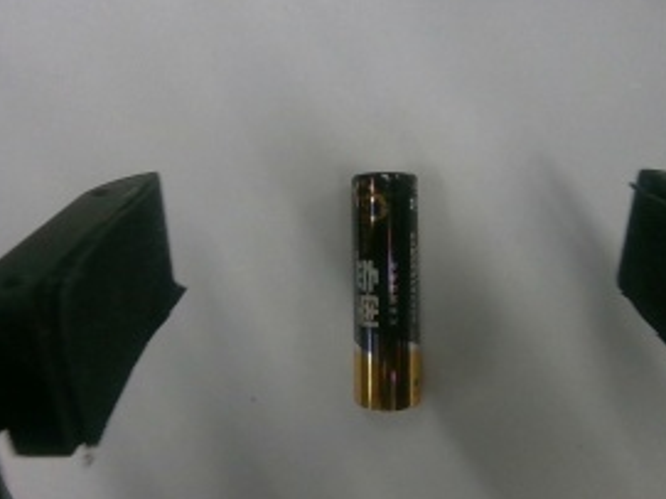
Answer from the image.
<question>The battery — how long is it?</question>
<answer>Probably 48 millimetres.</answer>
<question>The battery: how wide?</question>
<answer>Around 13 millimetres, I'd say.</answer>
